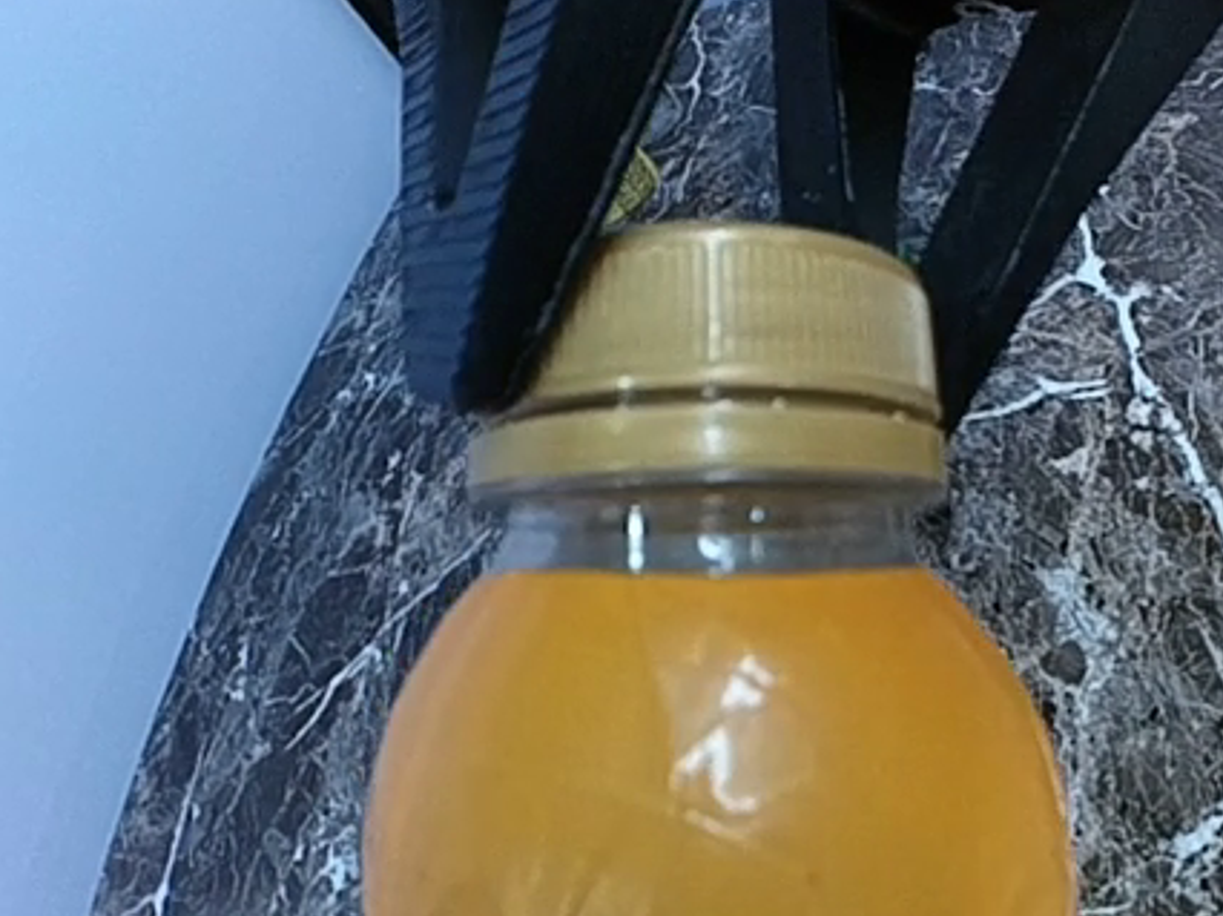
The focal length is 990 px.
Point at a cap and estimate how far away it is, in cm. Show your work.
Pixel: (722, 351)
Opposite edges: (703, 225), (706, 477)
Size in pixels = √((706 - 703)² + (477 - 225)²) = 252 px
Real size ≈ 1.7 cm
Depth = focal length × real size / size in pixels = 990 × 1.7 / 252 = 6.7 cm
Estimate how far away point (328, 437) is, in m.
0.66
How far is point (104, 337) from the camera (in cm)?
61.1
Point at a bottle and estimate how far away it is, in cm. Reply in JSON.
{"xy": [722, 885], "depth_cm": 5.5}
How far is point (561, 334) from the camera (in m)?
0.07
